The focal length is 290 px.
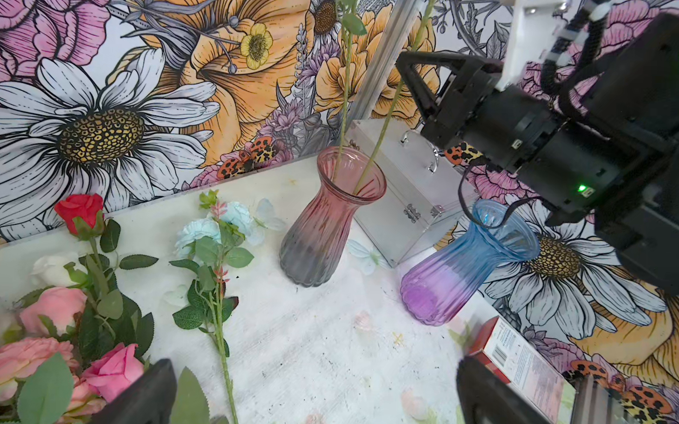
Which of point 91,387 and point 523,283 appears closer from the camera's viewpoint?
point 91,387

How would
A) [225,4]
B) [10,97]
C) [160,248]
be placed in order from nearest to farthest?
[10,97], [225,4], [160,248]

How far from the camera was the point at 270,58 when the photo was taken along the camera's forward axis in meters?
0.49

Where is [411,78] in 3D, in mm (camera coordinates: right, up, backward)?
(74, 132, -309)

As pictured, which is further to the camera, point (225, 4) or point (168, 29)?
point (225, 4)

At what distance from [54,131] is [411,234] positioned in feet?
1.81

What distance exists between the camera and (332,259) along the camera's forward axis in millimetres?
463

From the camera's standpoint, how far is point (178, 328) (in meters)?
0.38

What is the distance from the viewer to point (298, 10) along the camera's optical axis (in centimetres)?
47.2

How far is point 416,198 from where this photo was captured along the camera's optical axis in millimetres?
532

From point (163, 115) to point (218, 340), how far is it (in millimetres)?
319

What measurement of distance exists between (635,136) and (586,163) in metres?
0.03

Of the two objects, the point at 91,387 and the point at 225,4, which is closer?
the point at 91,387

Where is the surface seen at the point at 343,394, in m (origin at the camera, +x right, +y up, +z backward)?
(0.004, -0.243, -0.409)

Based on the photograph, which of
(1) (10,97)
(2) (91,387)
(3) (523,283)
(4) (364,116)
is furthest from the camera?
(4) (364,116)

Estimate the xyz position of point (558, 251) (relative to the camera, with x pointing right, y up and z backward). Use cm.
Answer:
(43.0, -7.3, -60.0)

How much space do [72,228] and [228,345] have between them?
0.877 ft

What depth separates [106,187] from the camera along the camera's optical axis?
42.9 centimetres

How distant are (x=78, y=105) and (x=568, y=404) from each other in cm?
90.9

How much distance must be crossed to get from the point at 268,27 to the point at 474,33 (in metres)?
0.40

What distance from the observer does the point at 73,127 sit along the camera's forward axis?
1.129 feet

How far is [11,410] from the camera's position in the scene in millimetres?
227

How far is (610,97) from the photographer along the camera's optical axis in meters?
0.21
